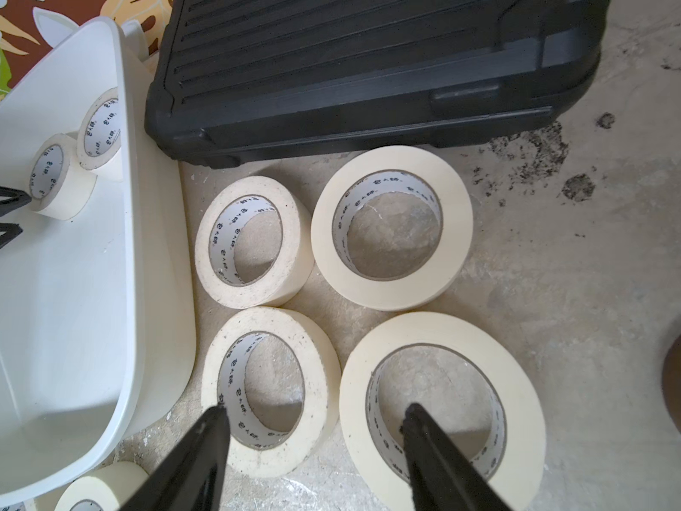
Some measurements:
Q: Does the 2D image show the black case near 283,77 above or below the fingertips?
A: above
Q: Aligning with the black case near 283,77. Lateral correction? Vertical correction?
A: left 2.4 centimeters and up 10.4 centimeters
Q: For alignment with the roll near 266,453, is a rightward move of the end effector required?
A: no
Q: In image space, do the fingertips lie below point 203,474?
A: no
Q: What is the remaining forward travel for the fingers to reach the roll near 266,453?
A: 6.9 centimeters
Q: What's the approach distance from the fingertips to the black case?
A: 20.0 centimeters
